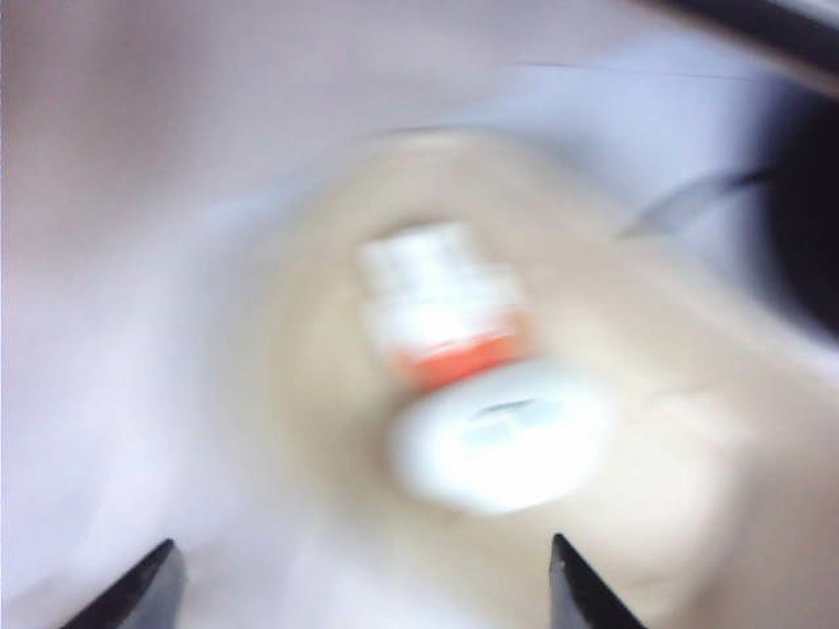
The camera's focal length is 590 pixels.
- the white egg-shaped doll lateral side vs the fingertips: right
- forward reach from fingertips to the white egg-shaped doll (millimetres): 67
